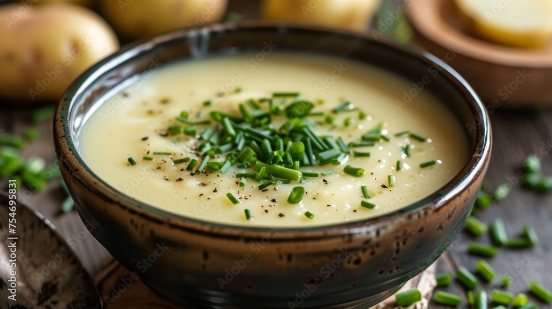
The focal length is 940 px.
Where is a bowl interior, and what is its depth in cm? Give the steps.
Position in the image: (286, 42)
Edge pixels: (81, 79), (482, 105)
Apparent size = √((482 − 81)² + (105 − 79)²) = 402 px
Actual size ≈ 13.8 cm
Distance = focal length × actual size ÷ apparent size = 940 × 13.8 ÷ 402 = 32.3 cm
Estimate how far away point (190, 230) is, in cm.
23.7
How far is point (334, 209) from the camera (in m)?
0.264
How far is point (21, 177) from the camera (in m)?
0.357
